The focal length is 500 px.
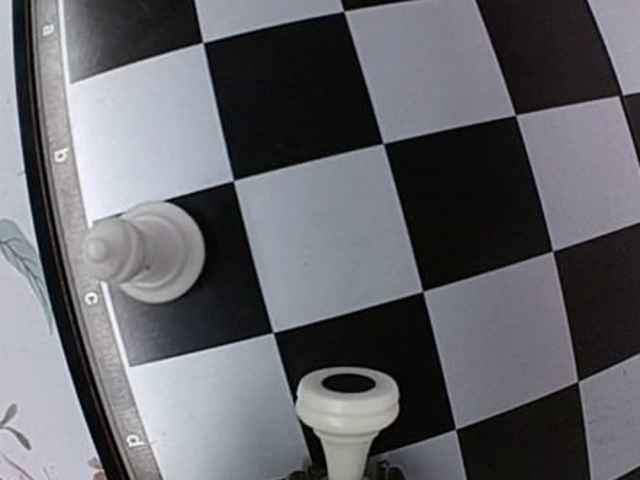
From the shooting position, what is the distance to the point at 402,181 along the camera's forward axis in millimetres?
100

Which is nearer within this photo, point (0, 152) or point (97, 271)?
point (97, 271)

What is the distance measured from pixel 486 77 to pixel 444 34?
1.4 cm

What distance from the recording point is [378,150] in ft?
0.328

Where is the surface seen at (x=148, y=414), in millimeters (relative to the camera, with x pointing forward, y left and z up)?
(96, 36, -37)

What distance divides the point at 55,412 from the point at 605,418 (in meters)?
0.138

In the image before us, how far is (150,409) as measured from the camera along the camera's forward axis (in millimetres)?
96

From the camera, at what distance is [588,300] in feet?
0.333

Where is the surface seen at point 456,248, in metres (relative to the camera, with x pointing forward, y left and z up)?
(0.100, -0.028, -0.002)

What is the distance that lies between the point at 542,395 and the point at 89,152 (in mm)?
113

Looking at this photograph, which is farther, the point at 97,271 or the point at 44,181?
the point at 44,181

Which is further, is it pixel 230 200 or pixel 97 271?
pixel 230 200

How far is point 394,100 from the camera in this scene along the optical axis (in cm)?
10.1

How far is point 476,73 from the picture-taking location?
102 mm

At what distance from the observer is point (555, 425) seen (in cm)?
10.0

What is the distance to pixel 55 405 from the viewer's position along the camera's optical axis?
0.365 ft

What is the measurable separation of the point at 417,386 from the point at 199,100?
0.075 meters

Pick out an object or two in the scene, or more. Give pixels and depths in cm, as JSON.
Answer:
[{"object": "board", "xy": [453, 51], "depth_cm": 10.2}, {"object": "white pawn", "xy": [148, 250], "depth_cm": 7.2}]
